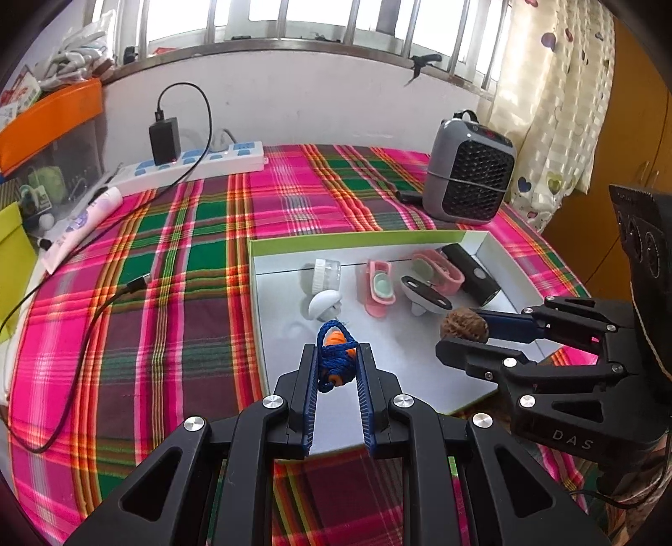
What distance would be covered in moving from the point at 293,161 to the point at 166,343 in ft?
1.079

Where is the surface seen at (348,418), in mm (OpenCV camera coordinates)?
(8, 78, 138)

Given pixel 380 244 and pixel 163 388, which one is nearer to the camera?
pixel 163 388

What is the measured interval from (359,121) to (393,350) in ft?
1.691

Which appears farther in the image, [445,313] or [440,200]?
[440,200]

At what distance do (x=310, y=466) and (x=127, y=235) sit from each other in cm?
28.7

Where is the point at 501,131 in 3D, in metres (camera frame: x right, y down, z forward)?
(0.450, -0.420, 0.502)

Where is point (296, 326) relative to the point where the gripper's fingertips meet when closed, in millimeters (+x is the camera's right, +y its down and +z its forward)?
(-27, -7, 46)

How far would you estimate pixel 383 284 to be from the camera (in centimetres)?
18.3

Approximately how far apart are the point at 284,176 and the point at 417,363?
295 millimetres

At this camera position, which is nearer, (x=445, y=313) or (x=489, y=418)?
(x=489, y=418)

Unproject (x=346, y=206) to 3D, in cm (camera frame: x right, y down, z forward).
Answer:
(1.2, -9.3, 29.5)

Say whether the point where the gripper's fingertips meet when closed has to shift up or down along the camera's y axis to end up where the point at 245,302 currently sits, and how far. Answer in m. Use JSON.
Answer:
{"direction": "up", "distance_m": 0.023}

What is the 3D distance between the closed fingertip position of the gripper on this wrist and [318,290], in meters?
0.058

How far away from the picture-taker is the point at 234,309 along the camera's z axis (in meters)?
0.178

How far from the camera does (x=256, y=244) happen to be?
0.181 metres

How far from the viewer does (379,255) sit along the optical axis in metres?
0.222

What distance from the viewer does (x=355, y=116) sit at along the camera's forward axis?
47.7 centimetres

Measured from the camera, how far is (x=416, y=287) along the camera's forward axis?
0.188m

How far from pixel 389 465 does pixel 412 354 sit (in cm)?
7.9

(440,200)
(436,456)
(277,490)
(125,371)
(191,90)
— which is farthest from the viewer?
(191,90)

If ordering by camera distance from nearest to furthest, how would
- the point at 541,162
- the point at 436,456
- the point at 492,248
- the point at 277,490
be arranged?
1. the point at 436,456
2. the point at 277,490
3. the point at 492,248
4. the point at 541,162

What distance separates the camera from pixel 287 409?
0.249ft

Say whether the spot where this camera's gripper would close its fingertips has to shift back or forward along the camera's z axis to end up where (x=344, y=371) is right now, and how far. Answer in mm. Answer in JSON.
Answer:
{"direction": "back", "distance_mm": 18}

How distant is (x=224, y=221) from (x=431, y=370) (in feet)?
0.777

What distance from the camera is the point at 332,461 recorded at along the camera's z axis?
120 mm

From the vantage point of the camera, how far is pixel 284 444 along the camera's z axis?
0.065 meters
